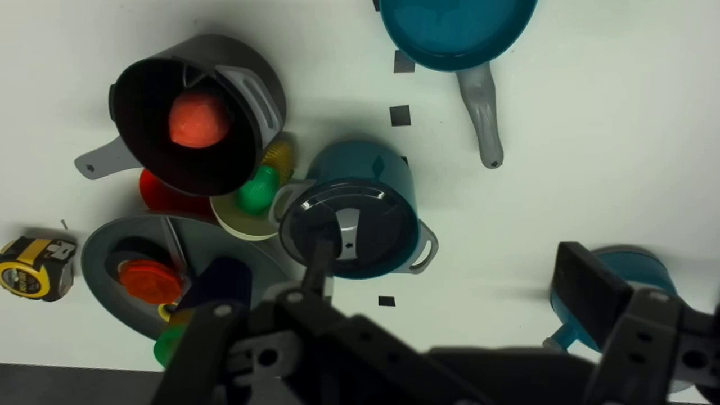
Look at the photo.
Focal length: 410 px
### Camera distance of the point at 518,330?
Approx. 0.538 meters.

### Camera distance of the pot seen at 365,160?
Approx. 0.350 meters.

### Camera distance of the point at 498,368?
Approx. 0.091 meters.

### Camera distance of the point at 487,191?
Approx. 0.417 meters.

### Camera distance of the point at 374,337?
Approx. 0.092 meters.

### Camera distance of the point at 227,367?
Approx. 0.091 meters.

